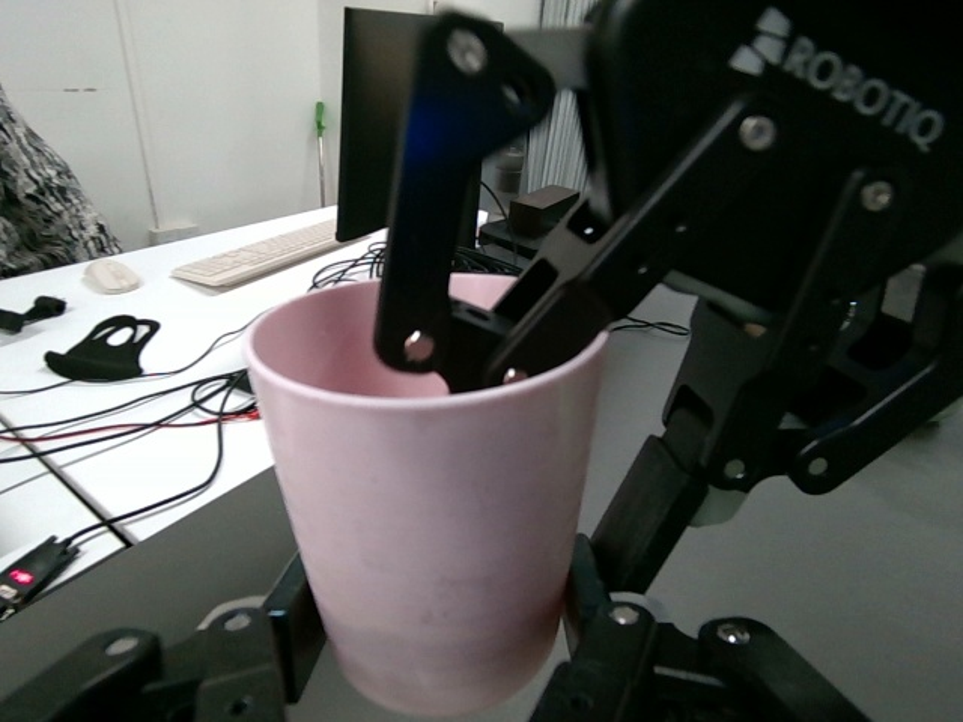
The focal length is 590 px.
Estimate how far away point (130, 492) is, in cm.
61.4
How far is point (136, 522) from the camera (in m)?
0.581
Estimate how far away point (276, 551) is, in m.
0.567
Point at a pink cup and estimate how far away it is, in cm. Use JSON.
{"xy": [432, 500], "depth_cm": 8.6}
